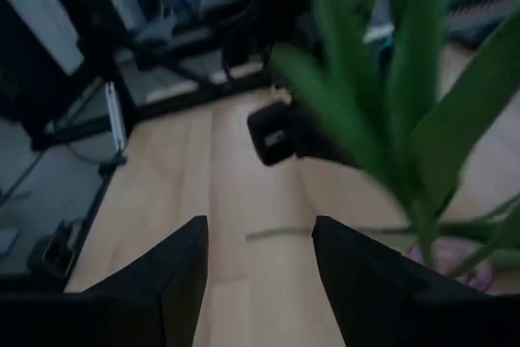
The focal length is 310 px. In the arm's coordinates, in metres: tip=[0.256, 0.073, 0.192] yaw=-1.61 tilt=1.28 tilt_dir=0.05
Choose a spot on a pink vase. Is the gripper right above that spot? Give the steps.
Pink vase: pixel (454, 250)
Where the gripper would land: below the picture
Error right in the picture ≈ 0.146 m
Error up in the picture ≈ 0.119 m
Picture right, in the arm's axes = (cos(yaw), sin(yaw)) = (cos(-1.61), sin(-1.61)) = (-0.039, -0.999)
Picture up, in the arm's axes = (-sin(yaw), cos(yaw)) = (0.999, -0.039)
Move = error right × picture right + error up × picture up = 0.146 × (-0.039, -0.999) + 0.119 × (0.999, -0.039) = (0.113, -0.150) m
Target = tip + move = (0.256, 0.073) + (0.113, -0.150) = (0.369, -0.077) m
Distance to move = √(0.113² + (-0.150)²) = 0.188 m
Lined up (within 0.02 m)? 0.188 ≥ 0.02, so no
